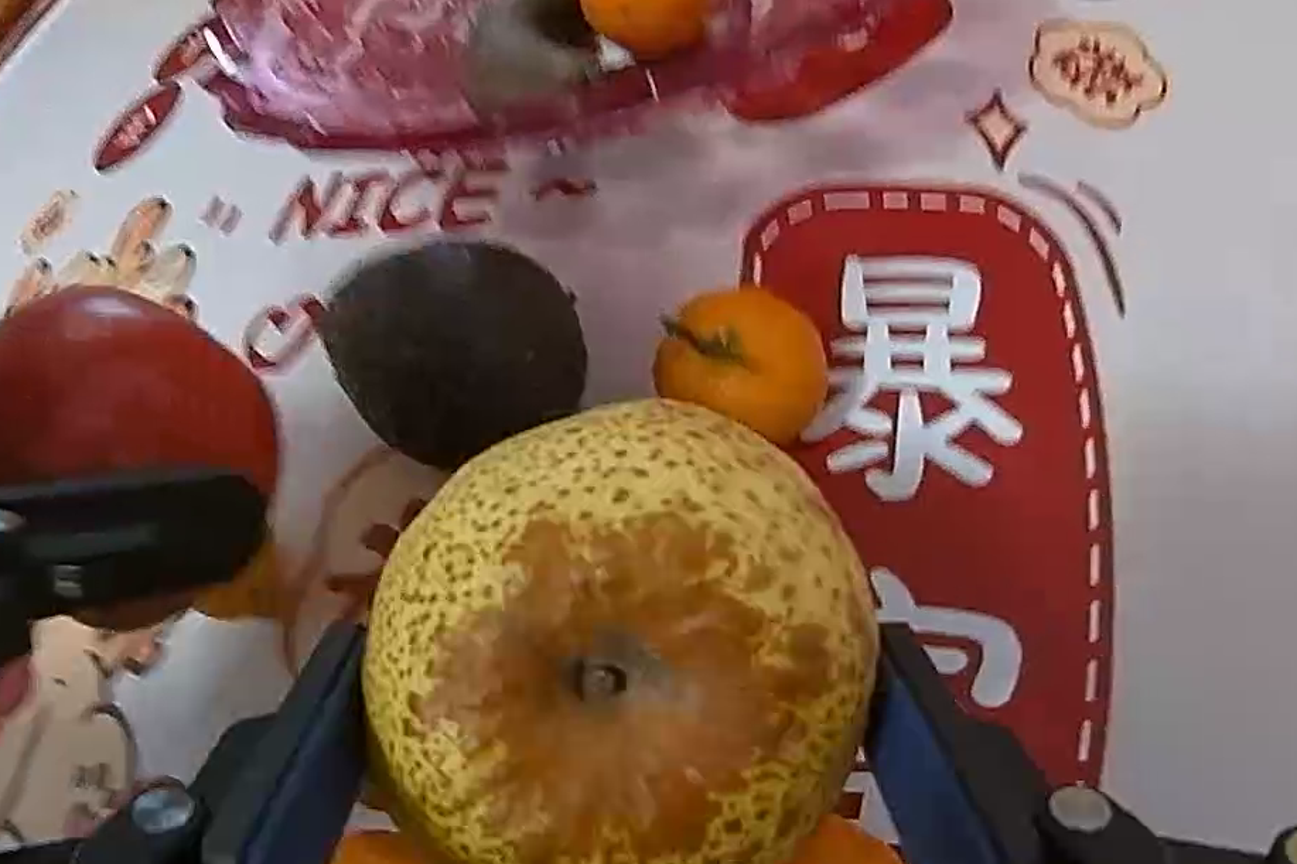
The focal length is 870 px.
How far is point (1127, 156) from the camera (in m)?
0.220
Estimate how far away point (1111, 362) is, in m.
0.191
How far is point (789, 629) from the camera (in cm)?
8.6
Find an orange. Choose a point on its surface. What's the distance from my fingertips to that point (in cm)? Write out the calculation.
Where the fingertips would meet: pixel (625, 645), depth ≈ 12.9 cm
Orange: pixel (744, 357), depth ≈ 18.1 cm
Ahead = object depth - fingertip depth = 18.1 - 12.9 = 5.2 cm
Right of the fingertips ≈ 2.5 cm
Down from the fingertips ≈ -4.7 cm
Distance = √(ahead² + right² + down²) = √(5.2² + 2.5² + (-4.7)²) = 7.4 cm
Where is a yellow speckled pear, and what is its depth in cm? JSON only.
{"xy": [618, 656], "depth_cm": 8.4}
